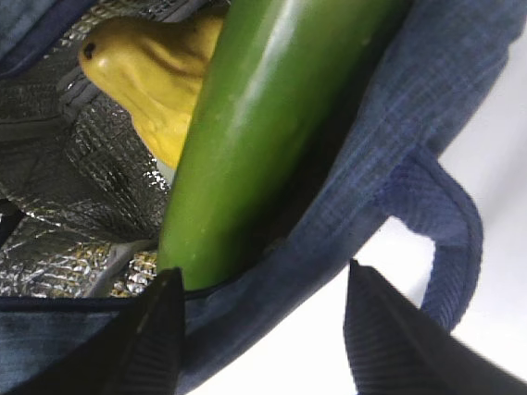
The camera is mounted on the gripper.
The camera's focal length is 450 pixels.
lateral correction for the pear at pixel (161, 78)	3 centimeters to the left
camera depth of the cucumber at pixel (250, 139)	13 centimeters
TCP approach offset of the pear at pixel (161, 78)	6 centimeters
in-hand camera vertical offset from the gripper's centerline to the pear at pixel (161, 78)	5 centimeters up
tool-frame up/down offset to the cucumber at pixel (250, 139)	4 centimeters up
